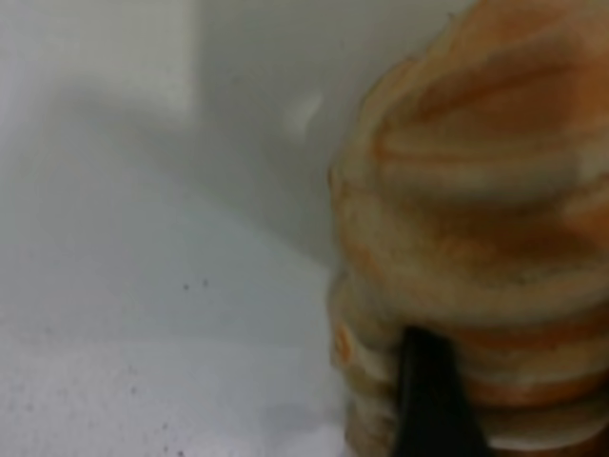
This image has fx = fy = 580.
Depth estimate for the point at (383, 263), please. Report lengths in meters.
0.111m
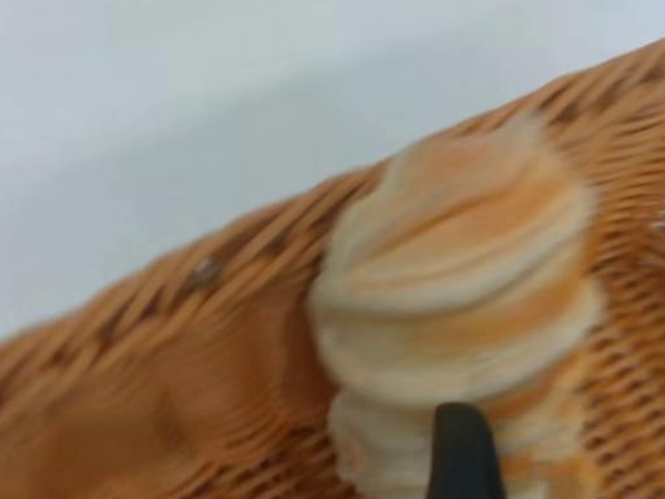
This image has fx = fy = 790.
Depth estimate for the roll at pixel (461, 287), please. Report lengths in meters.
0.145m
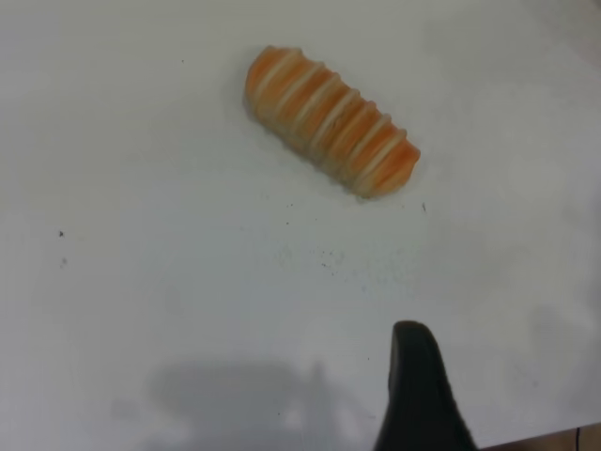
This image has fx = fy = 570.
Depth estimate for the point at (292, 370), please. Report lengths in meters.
0.411m
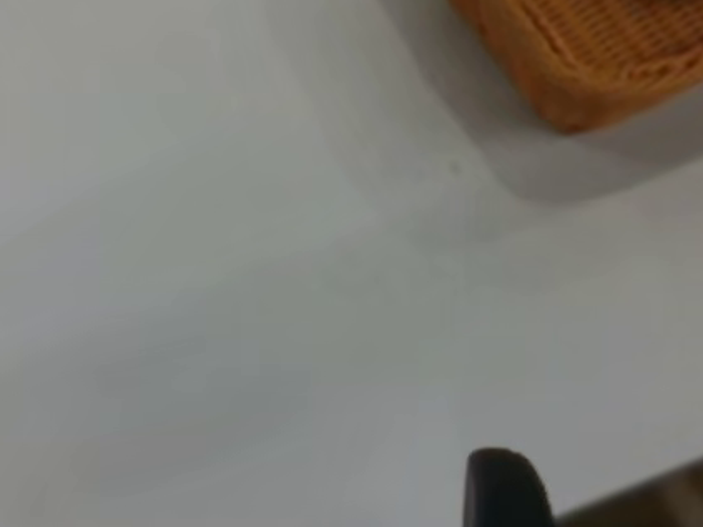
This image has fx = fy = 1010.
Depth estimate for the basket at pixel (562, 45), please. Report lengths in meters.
0.448m
